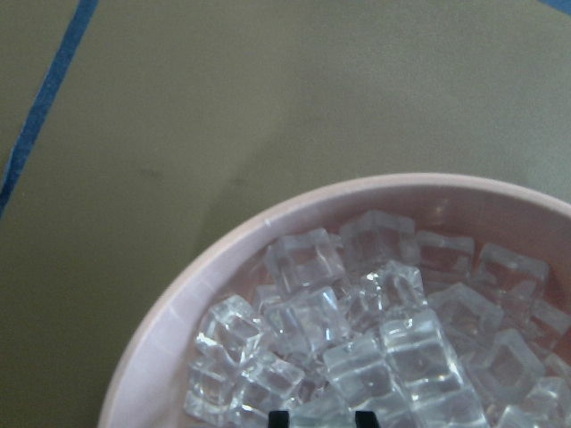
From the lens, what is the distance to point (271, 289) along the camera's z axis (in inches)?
6.86

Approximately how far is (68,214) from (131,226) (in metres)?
0.036

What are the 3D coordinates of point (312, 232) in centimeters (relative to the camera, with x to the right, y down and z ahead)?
(1.1, 0.8, 17.1)

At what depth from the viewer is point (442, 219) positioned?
0.532 ft

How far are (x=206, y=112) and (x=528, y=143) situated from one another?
0.170 metres

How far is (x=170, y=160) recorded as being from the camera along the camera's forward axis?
8.84 inches

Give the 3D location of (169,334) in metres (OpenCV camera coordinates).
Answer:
(-0.042, 0.044, 0.148)

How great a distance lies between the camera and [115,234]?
22.8 centimetres

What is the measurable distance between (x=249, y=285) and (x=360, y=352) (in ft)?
0.174

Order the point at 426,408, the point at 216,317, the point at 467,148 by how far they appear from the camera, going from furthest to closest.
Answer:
the point at 467,148 → the point at 216,317 → the point at 426,408

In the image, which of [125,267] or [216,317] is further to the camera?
[125,267]

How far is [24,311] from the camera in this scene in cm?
23.2

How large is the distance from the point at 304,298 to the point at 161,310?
0.062 metres

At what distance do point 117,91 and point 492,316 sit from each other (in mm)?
214

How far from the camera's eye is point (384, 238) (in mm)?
170

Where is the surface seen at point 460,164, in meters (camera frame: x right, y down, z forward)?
(0.091, -0.025, 0.216)

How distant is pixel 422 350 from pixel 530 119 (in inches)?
5.46

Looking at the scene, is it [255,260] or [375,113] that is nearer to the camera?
[255,260]

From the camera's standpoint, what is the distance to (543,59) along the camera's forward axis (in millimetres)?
212

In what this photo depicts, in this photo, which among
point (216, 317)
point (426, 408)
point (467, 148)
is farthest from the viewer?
point (467, 148)

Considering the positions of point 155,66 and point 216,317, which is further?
point 155,66

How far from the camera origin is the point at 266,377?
0.555 ft

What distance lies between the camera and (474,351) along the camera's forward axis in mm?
162
